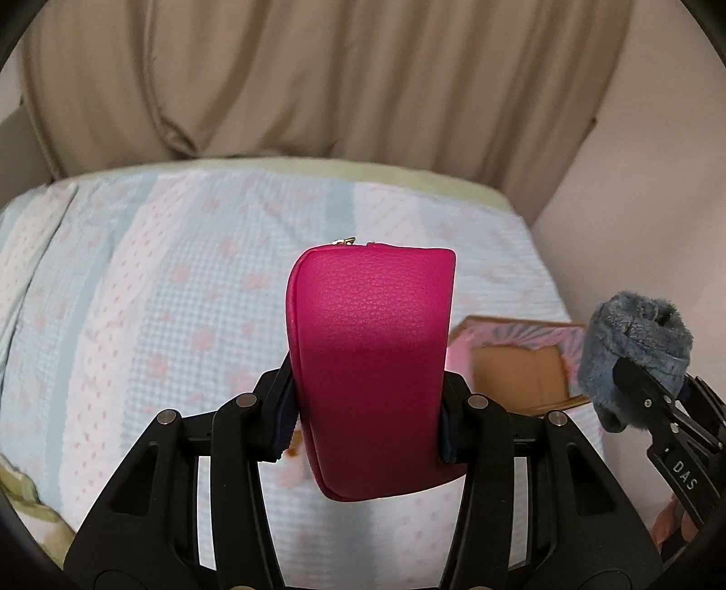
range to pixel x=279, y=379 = 0.09 meters.
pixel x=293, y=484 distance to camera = 0.32 meters.
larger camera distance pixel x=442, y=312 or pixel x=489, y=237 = Pixel x=489, y=237.
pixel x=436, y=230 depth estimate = 0.66 meters.
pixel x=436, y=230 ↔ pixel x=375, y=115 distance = 0.38 meters.
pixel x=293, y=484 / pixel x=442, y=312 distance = 0.39 meters.
